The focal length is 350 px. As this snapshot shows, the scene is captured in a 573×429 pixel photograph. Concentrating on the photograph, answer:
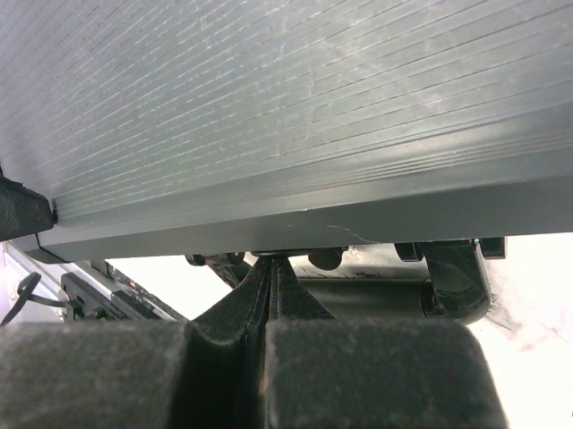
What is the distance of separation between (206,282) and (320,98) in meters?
0.217

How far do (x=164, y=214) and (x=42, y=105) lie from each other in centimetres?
7.9

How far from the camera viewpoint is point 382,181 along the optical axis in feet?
0.214

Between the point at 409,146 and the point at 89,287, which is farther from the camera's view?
the point at 89,287

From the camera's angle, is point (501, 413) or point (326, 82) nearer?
point (501, 413)

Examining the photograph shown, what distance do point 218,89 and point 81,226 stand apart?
9.1 cm

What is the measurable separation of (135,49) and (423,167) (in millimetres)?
84

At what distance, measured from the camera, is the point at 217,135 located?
86mm

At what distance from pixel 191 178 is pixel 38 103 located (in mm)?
91

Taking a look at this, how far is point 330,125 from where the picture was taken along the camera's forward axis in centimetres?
6.8

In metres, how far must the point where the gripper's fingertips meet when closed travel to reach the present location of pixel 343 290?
0.043

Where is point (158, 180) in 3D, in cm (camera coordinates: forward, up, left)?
(10.2, 1.1, 3.8)

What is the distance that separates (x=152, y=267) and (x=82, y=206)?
0.578 ft

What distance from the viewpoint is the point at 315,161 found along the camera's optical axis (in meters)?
0.072

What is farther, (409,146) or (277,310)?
(277,310)

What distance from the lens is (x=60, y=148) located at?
0.134m

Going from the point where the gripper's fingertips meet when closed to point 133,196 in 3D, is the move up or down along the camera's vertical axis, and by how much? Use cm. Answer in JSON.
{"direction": "up", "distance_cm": 2.6}

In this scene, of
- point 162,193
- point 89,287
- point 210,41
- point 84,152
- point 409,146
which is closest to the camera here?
point 409,146

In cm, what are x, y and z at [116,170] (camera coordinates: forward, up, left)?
(11.4, 1.5, 5.6)

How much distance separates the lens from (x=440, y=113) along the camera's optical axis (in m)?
0.056

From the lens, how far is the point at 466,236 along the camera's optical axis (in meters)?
0.067

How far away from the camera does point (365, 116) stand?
63mm

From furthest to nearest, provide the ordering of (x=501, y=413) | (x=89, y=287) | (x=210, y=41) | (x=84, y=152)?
(x=89, y=287)
(x=84, y=152)
(x=210, y=41)
(x=501, y=413)

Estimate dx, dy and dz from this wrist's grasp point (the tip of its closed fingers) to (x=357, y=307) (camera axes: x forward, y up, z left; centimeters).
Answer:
(1.3, -2.2, -3.7)

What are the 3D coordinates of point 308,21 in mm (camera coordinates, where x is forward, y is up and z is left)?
(65, 36, -4)

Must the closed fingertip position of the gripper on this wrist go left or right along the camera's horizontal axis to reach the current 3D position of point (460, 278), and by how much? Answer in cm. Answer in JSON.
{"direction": "right", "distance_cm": 6.7}

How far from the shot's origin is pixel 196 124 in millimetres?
89
